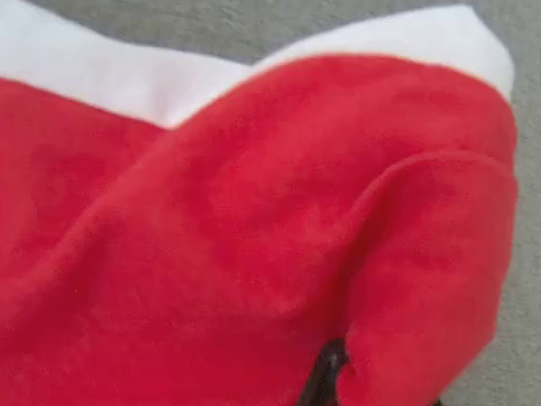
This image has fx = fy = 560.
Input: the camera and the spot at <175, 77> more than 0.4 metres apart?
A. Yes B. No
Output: B
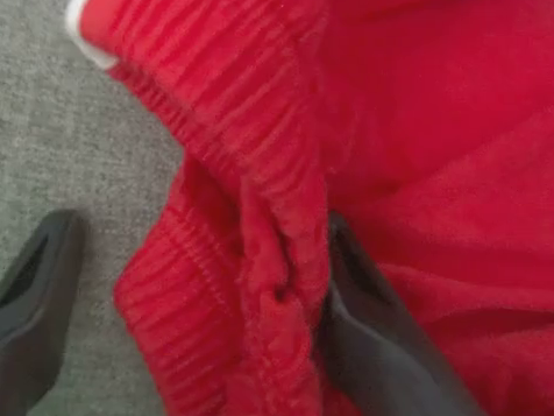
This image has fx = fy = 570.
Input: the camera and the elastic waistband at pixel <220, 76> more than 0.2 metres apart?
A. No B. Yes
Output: A
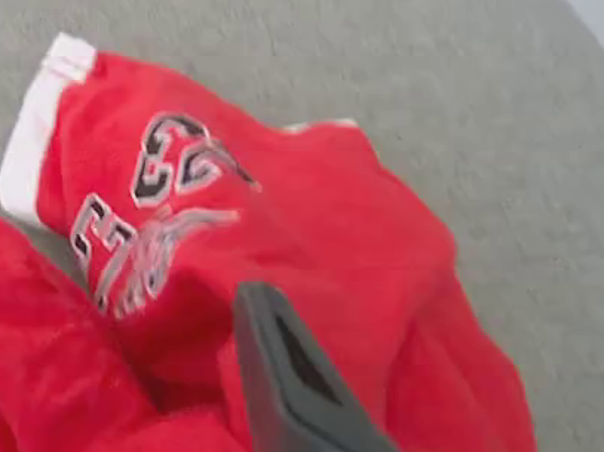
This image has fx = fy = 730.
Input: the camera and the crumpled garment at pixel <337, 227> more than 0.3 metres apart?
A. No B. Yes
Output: A
